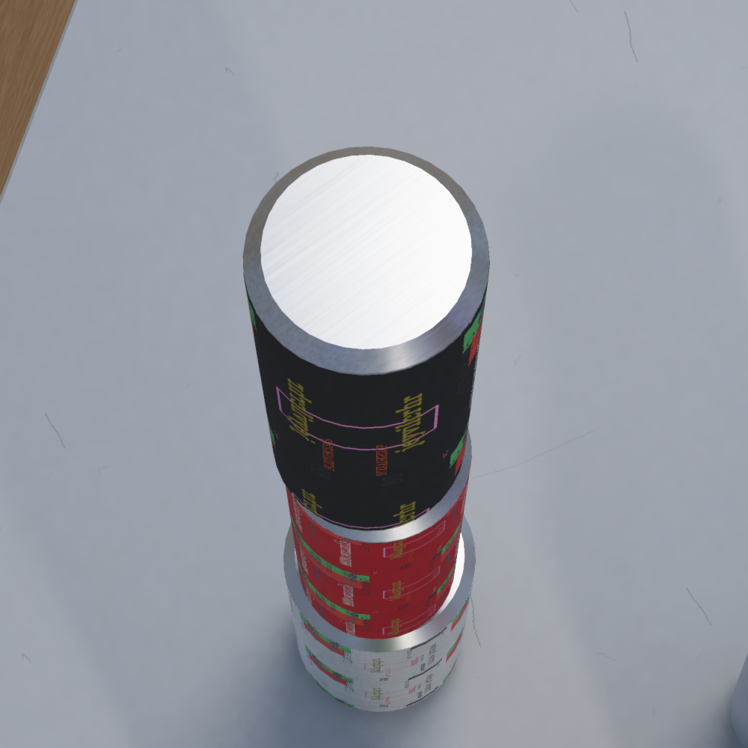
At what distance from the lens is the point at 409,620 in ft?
2.10

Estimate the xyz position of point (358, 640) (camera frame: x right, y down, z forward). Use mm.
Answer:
(-5, 90, 664)

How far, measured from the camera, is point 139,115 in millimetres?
866

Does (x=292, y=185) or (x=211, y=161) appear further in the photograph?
(x=211, y=161)

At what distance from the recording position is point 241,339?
830mm

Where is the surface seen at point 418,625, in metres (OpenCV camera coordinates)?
(0.015, 0.084, 0.656)

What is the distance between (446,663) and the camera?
73.9 cm

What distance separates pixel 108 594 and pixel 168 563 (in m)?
0.03

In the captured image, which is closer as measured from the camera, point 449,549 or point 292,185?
point 292,185

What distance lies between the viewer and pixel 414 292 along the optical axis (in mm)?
416

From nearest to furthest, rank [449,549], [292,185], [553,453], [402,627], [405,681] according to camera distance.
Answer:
[292,185] < [449,549] < [402,627] < [405,681] < [553,453]

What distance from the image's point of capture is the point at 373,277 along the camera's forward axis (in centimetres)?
41.7

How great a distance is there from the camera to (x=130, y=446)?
2.671 feet

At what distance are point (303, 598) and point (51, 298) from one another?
0.23 metres

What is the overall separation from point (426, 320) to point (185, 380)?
42.0 cm

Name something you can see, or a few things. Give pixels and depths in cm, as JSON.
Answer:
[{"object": "can", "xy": [367, 331], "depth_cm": 41.3}]

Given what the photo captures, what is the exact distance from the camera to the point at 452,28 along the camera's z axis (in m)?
0.88

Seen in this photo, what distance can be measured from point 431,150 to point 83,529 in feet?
0.73
